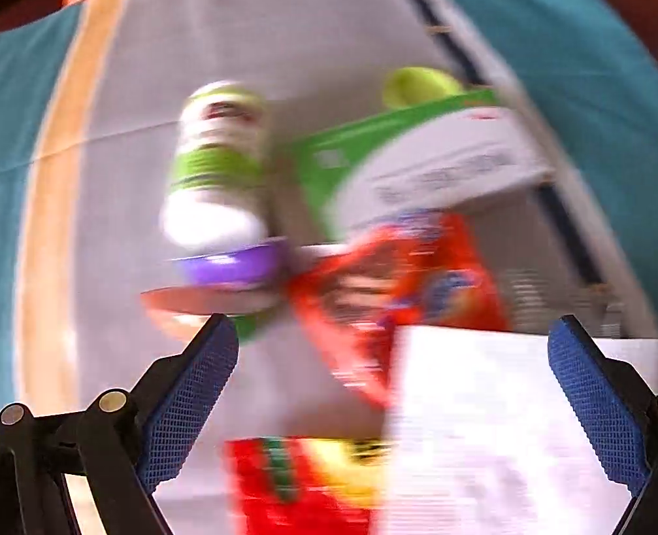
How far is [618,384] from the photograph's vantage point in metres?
0.07

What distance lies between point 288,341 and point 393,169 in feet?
0.35

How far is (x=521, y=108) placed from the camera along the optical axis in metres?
0.27

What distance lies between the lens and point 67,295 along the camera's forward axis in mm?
213

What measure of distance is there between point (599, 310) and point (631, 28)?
65.3cm

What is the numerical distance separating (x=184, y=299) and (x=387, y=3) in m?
0.33

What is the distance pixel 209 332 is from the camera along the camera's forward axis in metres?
0.10

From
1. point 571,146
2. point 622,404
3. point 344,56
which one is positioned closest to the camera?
point 622,404

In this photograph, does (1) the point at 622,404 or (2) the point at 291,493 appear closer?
(1) the point at 622,404

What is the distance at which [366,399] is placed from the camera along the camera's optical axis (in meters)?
0.19

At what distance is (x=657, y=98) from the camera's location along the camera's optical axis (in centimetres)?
27.8

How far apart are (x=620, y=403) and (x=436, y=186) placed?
0.16 m

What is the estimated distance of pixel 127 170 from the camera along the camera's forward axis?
0.813 ft

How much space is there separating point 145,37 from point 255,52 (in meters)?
0.12

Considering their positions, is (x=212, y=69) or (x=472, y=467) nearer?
(x=472, y=467)

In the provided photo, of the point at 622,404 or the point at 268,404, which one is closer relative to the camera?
the point at 622,404

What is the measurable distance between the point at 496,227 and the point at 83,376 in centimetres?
26.4

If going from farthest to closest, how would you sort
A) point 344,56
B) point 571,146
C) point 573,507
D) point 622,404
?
point 344,56 > point 571,146 > point 573,507 > point 622,404

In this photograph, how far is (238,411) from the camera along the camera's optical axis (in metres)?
0.19

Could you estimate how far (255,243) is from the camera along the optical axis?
0.19m

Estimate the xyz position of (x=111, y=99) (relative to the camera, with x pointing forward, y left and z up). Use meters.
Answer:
(0.276, 0.185, 0.128)

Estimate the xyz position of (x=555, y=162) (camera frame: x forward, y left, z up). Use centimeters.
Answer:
(25.2, -16.4, 7.4)

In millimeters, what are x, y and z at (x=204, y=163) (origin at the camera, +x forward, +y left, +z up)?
(185, 62, 48)
